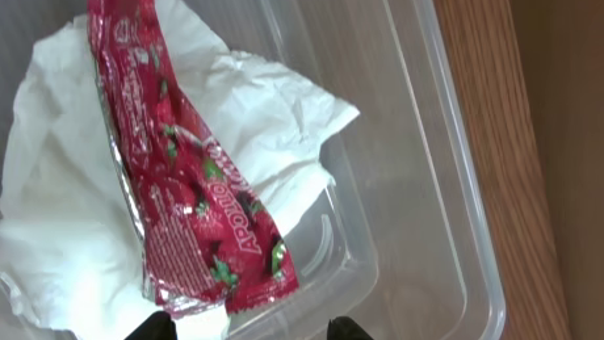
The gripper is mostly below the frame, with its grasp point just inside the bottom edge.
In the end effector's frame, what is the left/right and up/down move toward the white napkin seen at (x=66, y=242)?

79 mm to the left, then 29 mm down

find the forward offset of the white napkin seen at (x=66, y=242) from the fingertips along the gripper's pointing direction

around 80 mm

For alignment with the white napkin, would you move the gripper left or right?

left

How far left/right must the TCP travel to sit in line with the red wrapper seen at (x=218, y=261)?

14 mm to the left

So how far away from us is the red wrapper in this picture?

around 176 mm

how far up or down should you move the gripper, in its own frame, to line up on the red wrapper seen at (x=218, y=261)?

34 mm down

